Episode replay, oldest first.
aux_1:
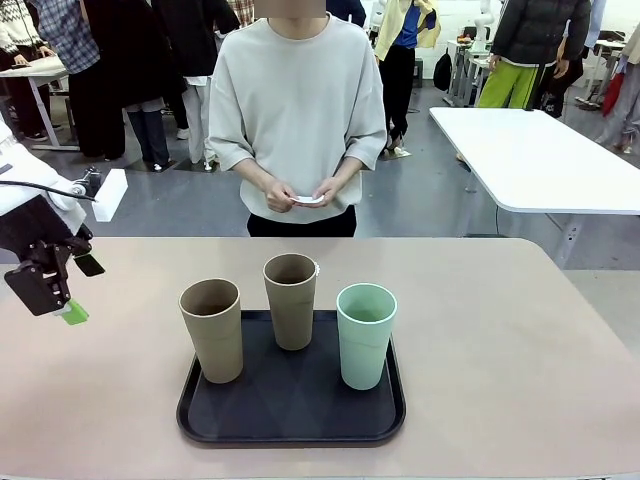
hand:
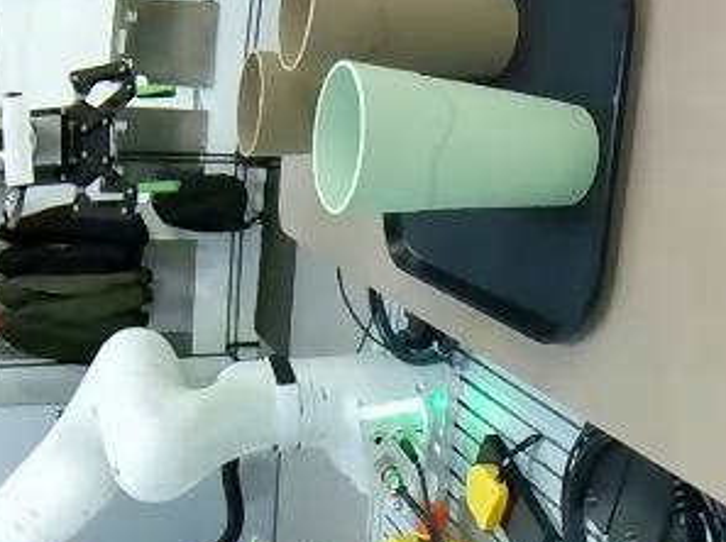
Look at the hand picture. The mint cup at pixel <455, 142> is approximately 7.3cm in width.
